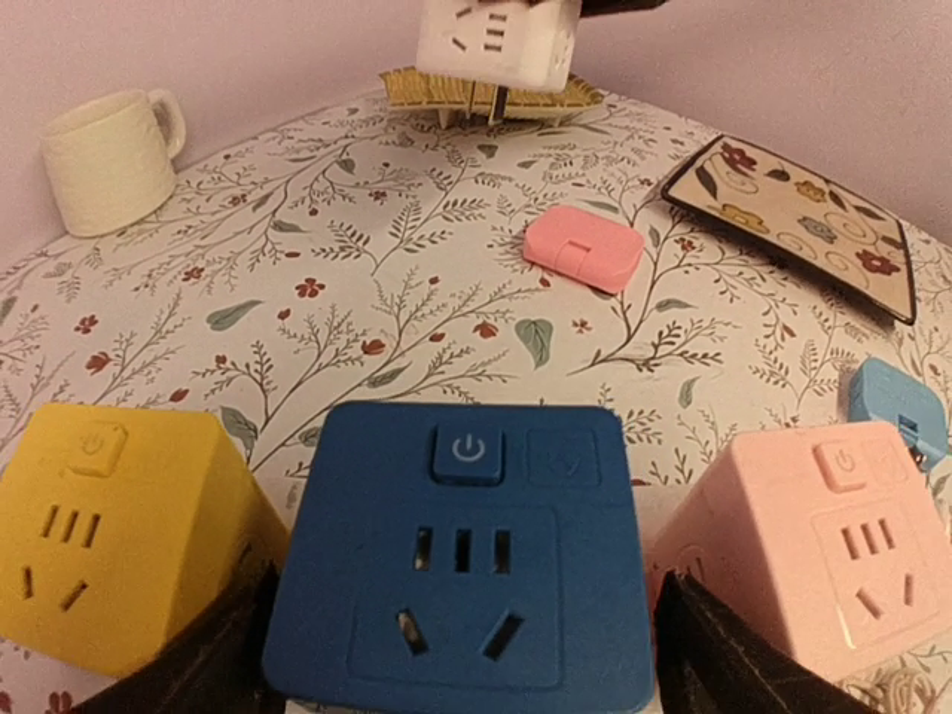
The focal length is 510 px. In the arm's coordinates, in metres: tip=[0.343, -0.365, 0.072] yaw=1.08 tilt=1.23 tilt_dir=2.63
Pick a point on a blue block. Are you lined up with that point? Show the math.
Blue block: at (470, 583)
Spot straight below the gripper: (473, 606)
Gap right in the image ≈ -0.002 m
Gap up in the image ≈ -0.003 m
Image right, in the arm's axes = (cos(yaw), sin(yaw)) = (cos(1.08), sin(1.08)) = (0.471, 0.882)
Image up, in the arm's axes = (-sin(yaw), cos(yaw)) = (-0.882, 0.471)
Move = gap right · image right + gap up · image up = -0.002 · (0.471, 0.882) + (-0.003) · (-0.882, 0.471) = (0.002, -0.003) m
Goal = tip + move = (0.343, -0.365) + (0.002, -0.003) = (0.345, -0.368) m
Distance to move = √(0.002² + (-0.003)²) = 0.004 m
Lined up (within 0.02 m)? 0.004 < 0.02, so yes
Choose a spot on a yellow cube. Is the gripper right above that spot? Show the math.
Yellow cube: at (137, 512)
Spot straight below the gripper: (473, 606)
Gap right in the image ≈ -0.066 m
Gap up in the image ≈ 0.005 m
Image right, in the arm's axes = (cos(yaw), sin(yaw)) = (cos(1.08), sin(1.08)) = (0.471, 0.882)
Image up, in the arm's axes = (-sin(yaw), cos(yaw)) = (-0.882, 0.471)
Move = gap right · image right + gap up · image up = -0.066 · (0.471, 0.882) + 0.005 · (-0.882, 0.471) = (-0.035, -0.056) m
Goal = tip + move = (0.343, -0.365) + (-0.035, -0.056) = (0.308, -0.421) m
Distance to move = √((-0.035)² + (-0.056)²) = 0.066 m
Lined up (within 0.02 m)? 0.066 ≥ 0.02, so no
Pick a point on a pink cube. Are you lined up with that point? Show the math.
Pink cube: at (811, 527)
Spot straight below the gripper: (473, 606)
Gap right in the image ≈ 0.069 m
Gap up in the image ≈ 0.004 m
Image right, in the arm's axes = (cos(yaw), sin(yaw)) = (cos(1.08), sin(1.08)) = (0.471, 0.882)
Image up, in the arm's axes = (-sin(yaw), cos(yaw)) = (-0.882, 0.471)
Move = gap right · image right + gap up · image up = 0.069 · (0.471, 0.882) + 0.004 · (-0.882, 0.471) = (0.029, 0.063) m
Goal = tip + move = (0.343, -0.365) + (0.029, 0.063) = (0.372, -0.302) m
Distance to move = √(0.029² + 0.063²) = 0.069 m
Lined up (within 0.02 m)? 0.069 ≥ 0.02, so no
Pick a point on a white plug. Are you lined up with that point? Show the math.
White plug: at (516, 45)
Spot straight below the gripper: (473, 606)
Gap right in the image ≈ 0.014 m
Gap up in the image ≈ 0.172 m
Image right, in the arm's axes = (cos(yaw), sin(yaw)) = (cos(1.08), sin(1.08)) = (0.471, 0.882)
Image up, in the arm's axes = (-sin(yaw), cos(yaw)) = (-0.882, 0.471)
Move = gap right · image right + gap up · image up = 0.014 · (0.471, 0.882) + 0.172 · (-0.882, 0.471) = (-0.145, 0.093) m
Goal = tip + move = (0.343, -0.365) + (-0.145, 0.093) = (0.198, -0.272) m
Distance to move = √((-0.145)² + 0.093²) = 0.172 m
Lined up (within 0.02 m)? 0.172 ≥ 0.02, so no
